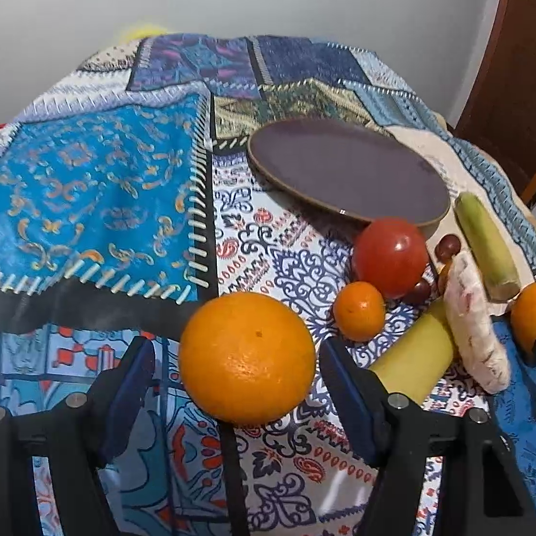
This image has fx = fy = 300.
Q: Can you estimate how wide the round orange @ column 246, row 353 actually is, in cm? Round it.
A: 6
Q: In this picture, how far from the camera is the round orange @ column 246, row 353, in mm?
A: 112
